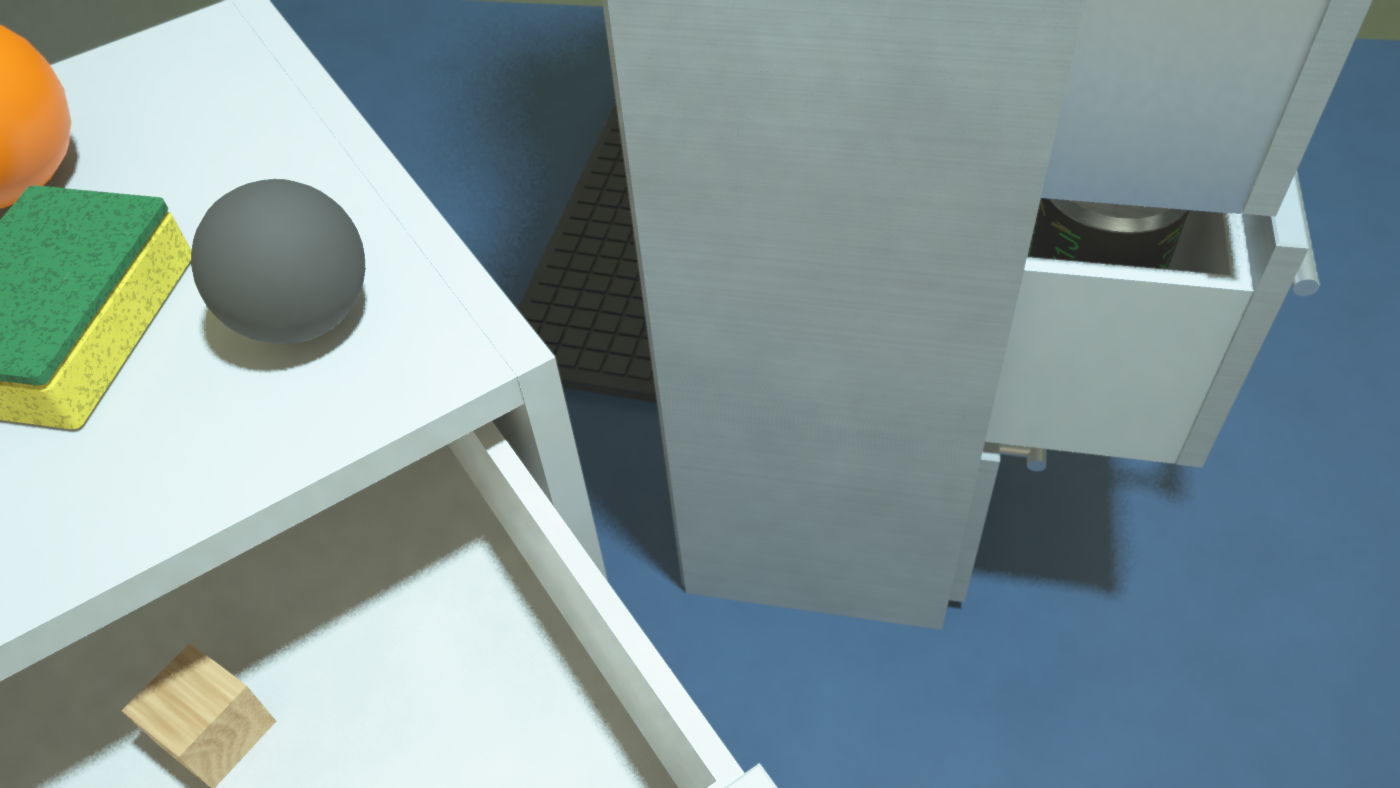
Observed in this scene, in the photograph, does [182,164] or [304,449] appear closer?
[304,449]

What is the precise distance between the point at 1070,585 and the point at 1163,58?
404mm

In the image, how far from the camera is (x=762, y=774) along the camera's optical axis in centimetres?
32.2

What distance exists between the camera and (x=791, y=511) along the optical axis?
634mm

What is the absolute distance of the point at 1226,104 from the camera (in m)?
0.408

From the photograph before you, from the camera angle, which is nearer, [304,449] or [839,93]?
[304,449]

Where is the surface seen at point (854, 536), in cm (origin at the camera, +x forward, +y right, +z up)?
(64.1, 8.6, -7.9)

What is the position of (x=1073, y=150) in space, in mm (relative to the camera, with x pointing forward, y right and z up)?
(435, 141, 92)

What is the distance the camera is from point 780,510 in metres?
0.635

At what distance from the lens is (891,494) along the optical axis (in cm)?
60.3

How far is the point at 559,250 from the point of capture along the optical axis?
2.993ft

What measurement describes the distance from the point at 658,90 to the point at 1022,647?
43.0 centimetres

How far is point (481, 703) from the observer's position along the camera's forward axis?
43.6cm

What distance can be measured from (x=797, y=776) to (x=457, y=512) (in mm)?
280

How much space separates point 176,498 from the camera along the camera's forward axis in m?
0.372

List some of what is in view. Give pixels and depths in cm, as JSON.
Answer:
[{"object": "ball", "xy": [278, 261], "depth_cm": 37.2}, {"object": "sponge", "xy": [78, 295], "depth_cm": 39.1}]

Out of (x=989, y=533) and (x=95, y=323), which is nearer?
(x=95, y=323)

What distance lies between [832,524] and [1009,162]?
10.51 inches
